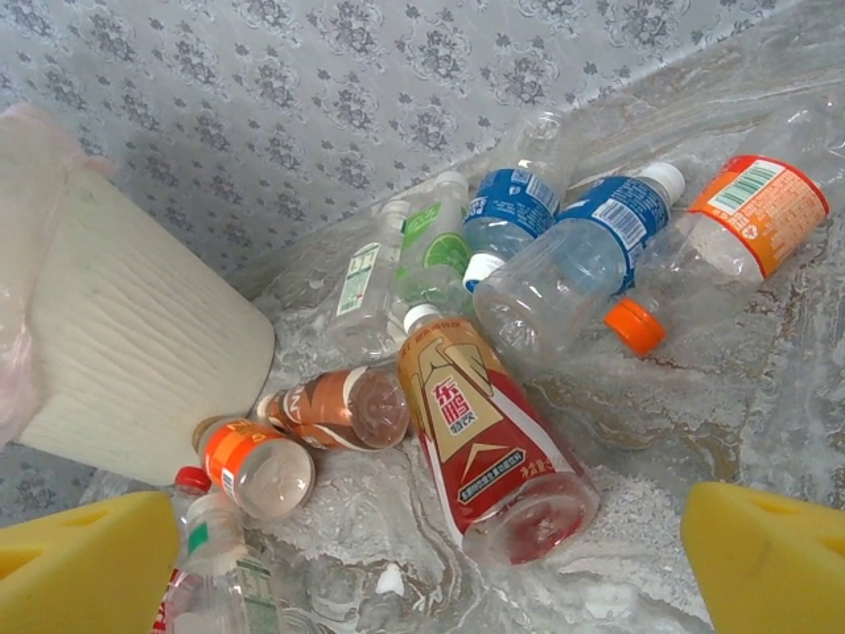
Turning the picture a quarter turn clockwise, is the red-labelled bottle at x=482, y=449 then above or below the copper-labelled bottle at x=337, y=403? Answer in JSON. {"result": "below"}
Is a left pan the correct fix for the plastic bottles at x=594, y=238 being off-centre? Answer in JSON. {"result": "no"}
If the image is rotated 180 degrees, which side of the copper-labelled bottle at x=337, y=403 does the red-labelled bottle at x=482, y=449 end up on: right or left? Answer in JSON. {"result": "left"}
